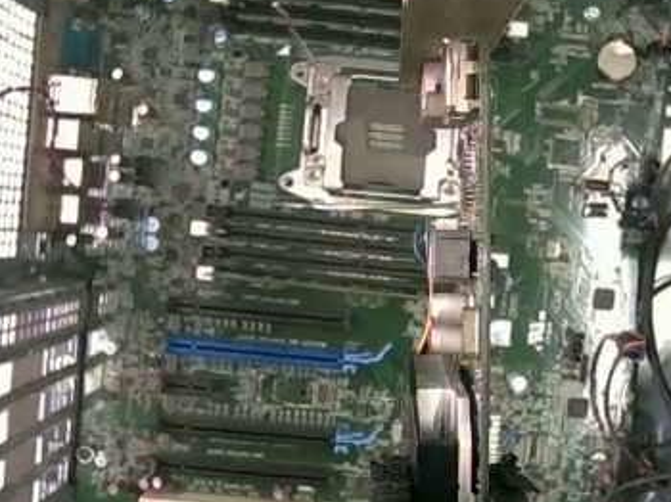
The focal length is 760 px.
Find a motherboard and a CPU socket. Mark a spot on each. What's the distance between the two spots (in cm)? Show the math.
Motherboard: at (267, 175), depth ≈ 38.4 cm
CPU socket: at (369, 156), depth ≈ 38.3 cm
Gap across the image ≈ 5.3 cm
Depth gap = 38.4 − 38.3 = 0.1 cm
Straight-line distance = √(gap across the image² + depth gap²) = √(5.3² + 0.1²) = 5.3 cm
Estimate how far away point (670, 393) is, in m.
0.38
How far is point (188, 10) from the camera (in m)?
0.38
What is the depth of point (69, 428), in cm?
37.6
